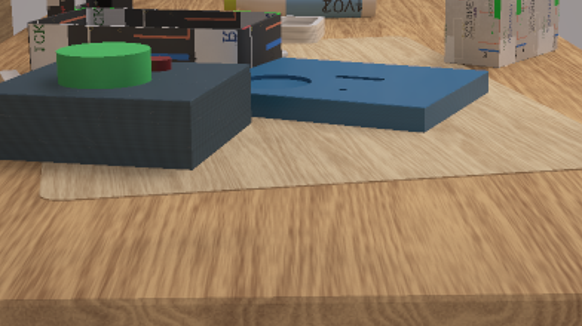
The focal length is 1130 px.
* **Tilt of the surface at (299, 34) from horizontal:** 90 deg
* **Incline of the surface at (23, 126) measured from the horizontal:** 90 deg
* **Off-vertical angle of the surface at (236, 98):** 0 deg
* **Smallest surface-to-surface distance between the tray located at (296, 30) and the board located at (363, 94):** 171 millimetres
